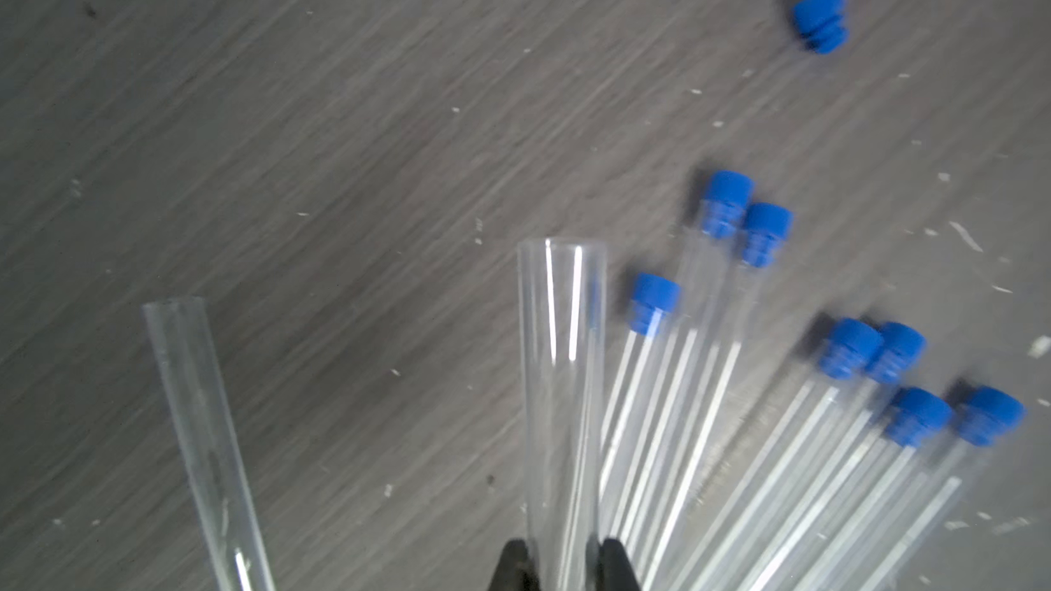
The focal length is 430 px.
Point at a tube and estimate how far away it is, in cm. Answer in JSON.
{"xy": [176, 318], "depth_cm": 15.3}
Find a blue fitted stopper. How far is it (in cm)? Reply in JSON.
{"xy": [992, 416], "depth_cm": 16.7}
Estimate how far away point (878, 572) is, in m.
0.180
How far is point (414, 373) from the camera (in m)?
0.161
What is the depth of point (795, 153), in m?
0.168
